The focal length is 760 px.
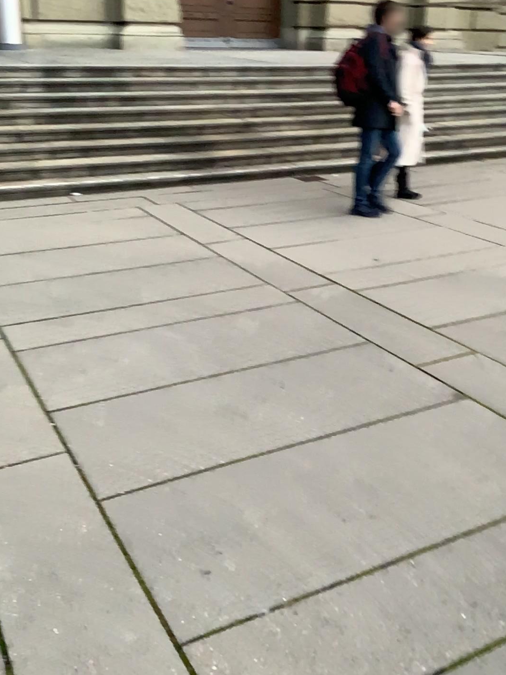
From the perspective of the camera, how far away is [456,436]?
3026 millimetres

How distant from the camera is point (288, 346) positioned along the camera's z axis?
12.8 feet

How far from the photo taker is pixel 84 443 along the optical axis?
2.99 m

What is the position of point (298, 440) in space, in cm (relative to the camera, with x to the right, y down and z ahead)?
(18, 40, 302)

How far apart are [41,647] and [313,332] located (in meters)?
2.36

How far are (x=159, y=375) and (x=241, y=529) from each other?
1.23 m

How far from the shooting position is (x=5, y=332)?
4087 millimetres

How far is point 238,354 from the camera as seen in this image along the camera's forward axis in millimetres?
3796

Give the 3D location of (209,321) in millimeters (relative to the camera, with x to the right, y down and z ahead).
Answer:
(-239, -88, 4203)

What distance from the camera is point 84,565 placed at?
91.4 inches

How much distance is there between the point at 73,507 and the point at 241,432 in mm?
750

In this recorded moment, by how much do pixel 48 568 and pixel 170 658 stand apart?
20.7 inches

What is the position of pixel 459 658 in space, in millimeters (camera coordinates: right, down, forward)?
(529, 817, 1978)

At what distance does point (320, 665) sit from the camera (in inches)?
77.3

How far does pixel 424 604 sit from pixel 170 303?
2675 mm

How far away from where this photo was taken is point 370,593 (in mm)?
2201

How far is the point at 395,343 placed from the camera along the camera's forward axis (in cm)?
393
